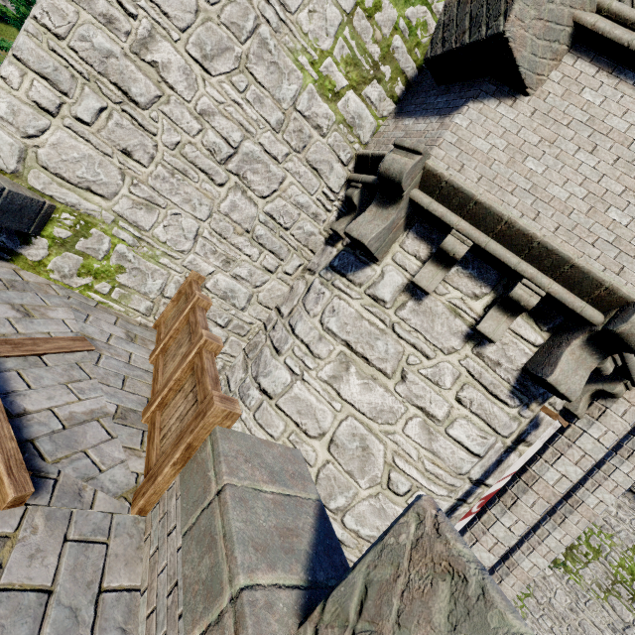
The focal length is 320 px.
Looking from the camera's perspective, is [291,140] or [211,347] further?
[291,140]

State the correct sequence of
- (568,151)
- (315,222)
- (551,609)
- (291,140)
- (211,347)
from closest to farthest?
(211,347) → (568,151) → (291,140) → (315,222) → (551,609)

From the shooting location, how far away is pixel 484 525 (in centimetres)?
526

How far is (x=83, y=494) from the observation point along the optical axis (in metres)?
2.52

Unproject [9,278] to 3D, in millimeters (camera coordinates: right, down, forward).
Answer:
(-3972, -505, 4094)

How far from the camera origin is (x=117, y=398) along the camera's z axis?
3572mm

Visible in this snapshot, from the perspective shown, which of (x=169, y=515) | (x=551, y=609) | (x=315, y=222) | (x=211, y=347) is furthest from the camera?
(x=551, y=609)

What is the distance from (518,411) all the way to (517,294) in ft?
5.75

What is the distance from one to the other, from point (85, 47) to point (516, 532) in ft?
29.4

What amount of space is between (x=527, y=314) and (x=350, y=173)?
3.60 m

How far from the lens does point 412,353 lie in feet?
15.2

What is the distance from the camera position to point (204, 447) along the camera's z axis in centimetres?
252

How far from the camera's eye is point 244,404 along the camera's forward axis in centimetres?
539

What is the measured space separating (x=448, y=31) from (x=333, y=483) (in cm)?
649

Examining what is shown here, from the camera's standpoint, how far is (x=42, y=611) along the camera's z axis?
6.06 feet

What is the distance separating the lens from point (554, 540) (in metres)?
6.76

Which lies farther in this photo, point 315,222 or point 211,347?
point 315,222

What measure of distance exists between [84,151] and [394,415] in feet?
18.1

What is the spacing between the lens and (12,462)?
7.39 ft

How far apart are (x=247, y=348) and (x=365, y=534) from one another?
12.0 feet

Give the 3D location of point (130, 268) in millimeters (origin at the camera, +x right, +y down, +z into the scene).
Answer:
(-2902, -762, 4926)

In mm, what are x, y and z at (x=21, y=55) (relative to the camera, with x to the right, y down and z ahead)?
(-3427, -3037, 3674)
